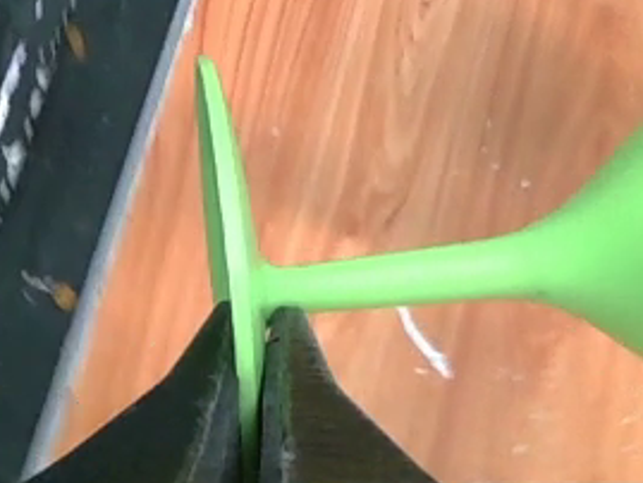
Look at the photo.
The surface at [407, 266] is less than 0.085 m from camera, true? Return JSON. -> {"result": false}
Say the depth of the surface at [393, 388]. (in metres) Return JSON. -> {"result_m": 0.310}
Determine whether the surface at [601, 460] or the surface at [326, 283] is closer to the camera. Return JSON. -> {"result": "surface at [326, 283]"}
